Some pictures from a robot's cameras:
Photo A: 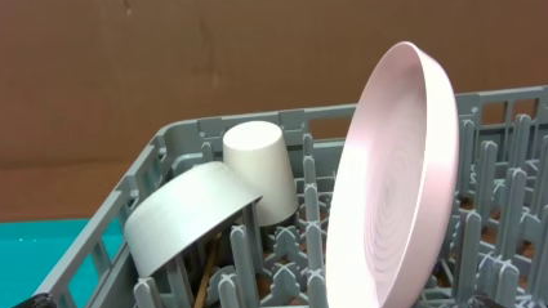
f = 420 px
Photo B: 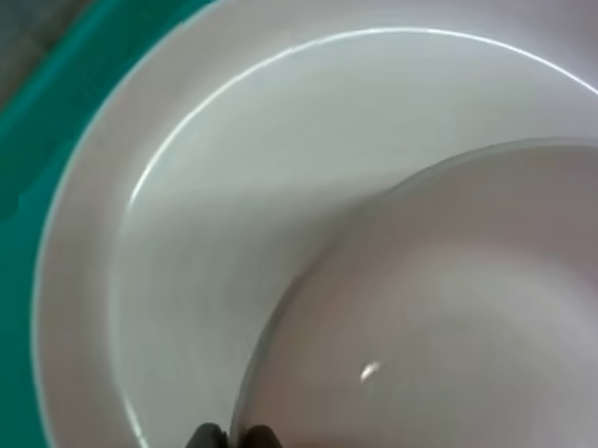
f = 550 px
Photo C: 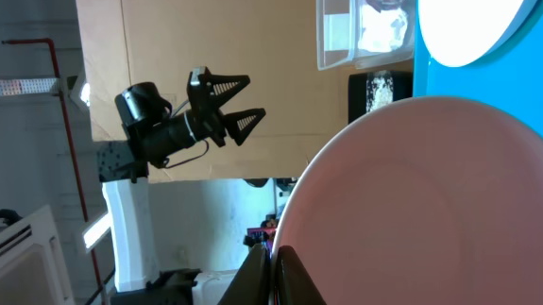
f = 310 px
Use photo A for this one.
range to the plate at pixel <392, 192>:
29.9 cm.
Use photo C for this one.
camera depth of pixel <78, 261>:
353.9 cm.
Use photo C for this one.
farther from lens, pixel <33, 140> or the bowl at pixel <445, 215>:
Pixel <33, 140>.
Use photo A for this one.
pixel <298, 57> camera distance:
57.3 cm.
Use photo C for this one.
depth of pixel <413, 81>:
43.3 cm.
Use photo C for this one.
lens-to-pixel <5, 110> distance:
285.3 cm.
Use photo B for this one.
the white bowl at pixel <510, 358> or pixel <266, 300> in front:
The white bowl at pixel <510, 358>.
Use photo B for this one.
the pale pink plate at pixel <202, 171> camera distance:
15.4 cm.
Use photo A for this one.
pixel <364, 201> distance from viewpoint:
33.7 cm.
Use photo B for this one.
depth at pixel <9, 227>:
16.4 cm.
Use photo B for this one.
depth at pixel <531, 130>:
15.6 cm.
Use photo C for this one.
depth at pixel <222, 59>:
100.6 cm.
